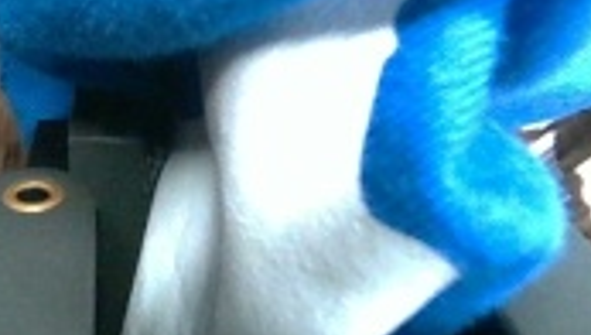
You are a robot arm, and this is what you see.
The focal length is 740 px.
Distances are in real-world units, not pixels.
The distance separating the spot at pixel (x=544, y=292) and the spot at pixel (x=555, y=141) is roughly 0.16 m.
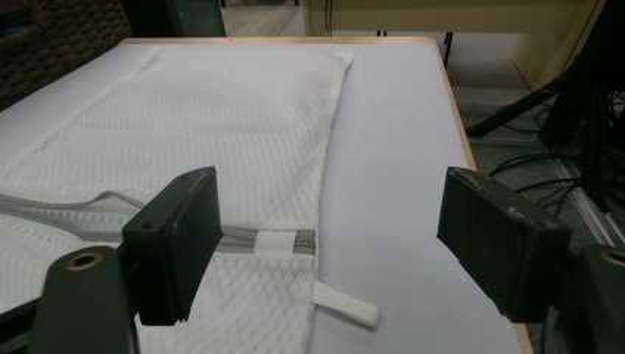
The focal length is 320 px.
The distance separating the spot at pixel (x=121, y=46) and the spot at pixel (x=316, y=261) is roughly 0.49 m.
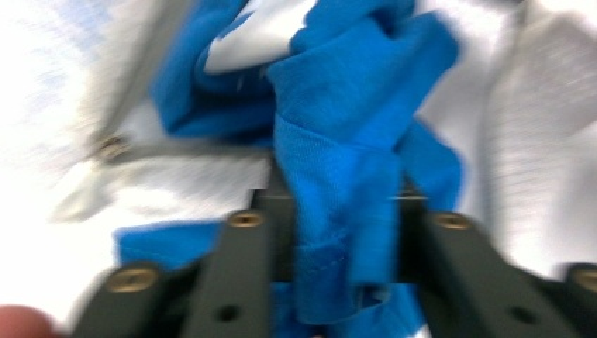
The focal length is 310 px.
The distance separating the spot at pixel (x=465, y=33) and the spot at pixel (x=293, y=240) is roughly 0.20 m.
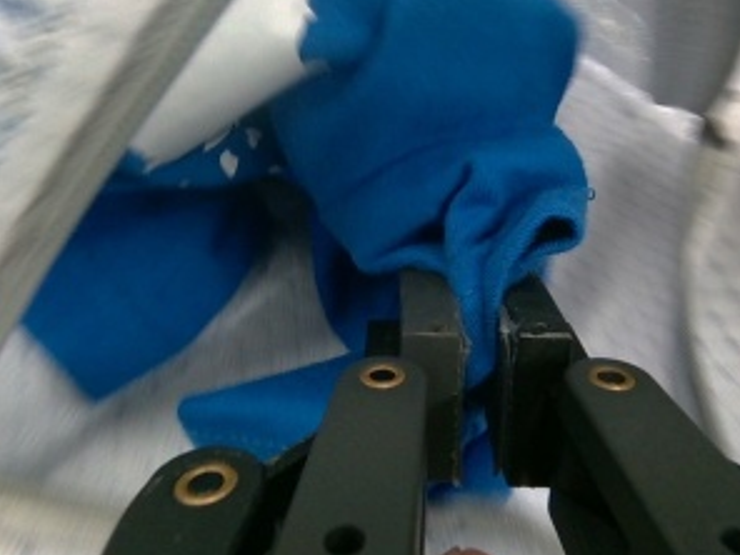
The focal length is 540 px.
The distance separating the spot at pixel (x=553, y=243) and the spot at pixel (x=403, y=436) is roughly 0.05 m.
